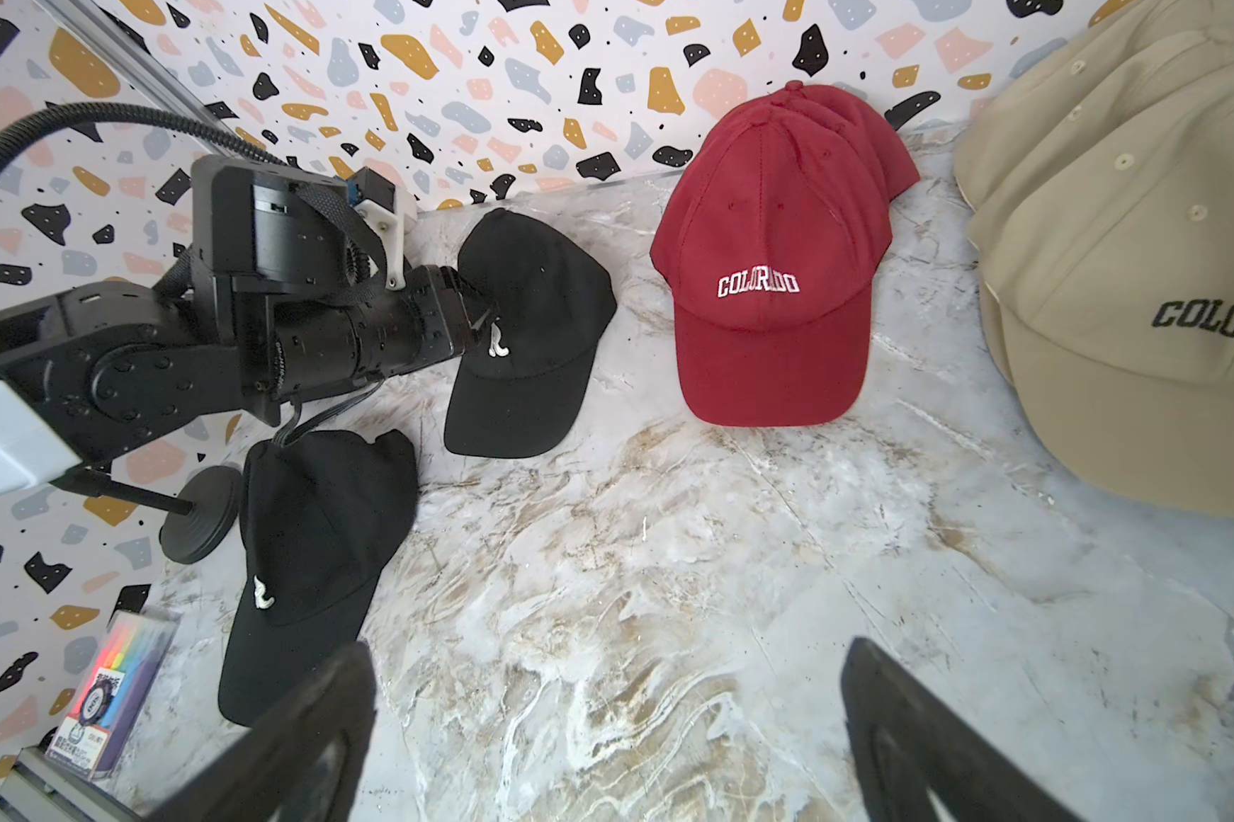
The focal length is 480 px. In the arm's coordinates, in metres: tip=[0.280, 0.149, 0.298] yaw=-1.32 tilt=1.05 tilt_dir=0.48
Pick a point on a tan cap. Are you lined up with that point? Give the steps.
Tan cap: pixel (1141, 265)
Spot straight below the gripper: (763, 696)
Error right in the image: about 0.264 m
Error up in the image: about 0.211 m
Image right, in the arm's axes = (cos(yaw), sin(yaw)) = (cos(-1.32), sin(-1.32)) = (0.248, -0.969)
Image up, in the arm's axes = (-sin(yaw), cos(yaw)) = (0.969, 0.248)
Move = error right * image right + error up * image up = 0.264 * (0.248, -0.969) + 0.211 * (0.969, 0.248) = (0.270, -0.203) m
Target = tip + move = (0.280, 0.149) + (0.270, -0.203) = (0.550, -0.054) m
Distance to move = sqrt(0.270^2 + (-0.203)^2) = 0.338 m
Lined up (within 0.02 m)? 0.338 >= 0.02, so no
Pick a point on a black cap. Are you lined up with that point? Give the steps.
Black cap: pixel (518, 395)
Spot straight below the gripper: (763, 696)
Error right in the image: about -0.203 m
Error up in the image: about 0.246 m
Image right, in the arm's axes = (cos(yaw), sin(yaw)) = (cos(-1.32), sin(-1.32)) = (0.248, -0.969)
Image up, in the arm's axes = (-sin(yaw), cos(yaw)) = (0.969, 0.248)
Move = error right * image right + error up * image up = -0.203 * (0.248, -0.969) + 0.246 * (0.969, 0.248) = (0.188, 0.258) m
Target = tip + move = (0.280, 0.149) + (0.188, 0.258) = (0.468, 0.407) m
Distance to move = sqrt(0.188^2 + 0.258^2) = 0.319 m
Lined up (within 0.02 m)? 0.319 >= 0.02, so no
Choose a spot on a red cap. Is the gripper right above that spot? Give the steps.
Red cap: pixel (773, 239)
Spot straight below the gripper: (763, 696)
Error right in the image: about 0.061 m
Error up in the image: about 0.294 m
Image right, in the arm's axes = (cos(yaw), sin(yaw)) = (cos(-1.32), sin(-1.32)) = (0.248, -0.969)
Image up, in the arm's axes = (-sin(yaw), cos(yaw)) = (0.969, 0.248)
Move = error right * image right + error up * image up = 0.061 * (0.248, -0.969) + 0.294 * (0.969, 0.248) = (0.300, 0.014) m
Target = tip + move = (0.280, 0.149) + (0.300, 0.014) = (0.580, 0.163) m
Distance to move = sqrt(0.300^2 + 0.014^2) = 0.300 m
Lined up (within 0.02 m)? 0.300 >= 0.02, so no
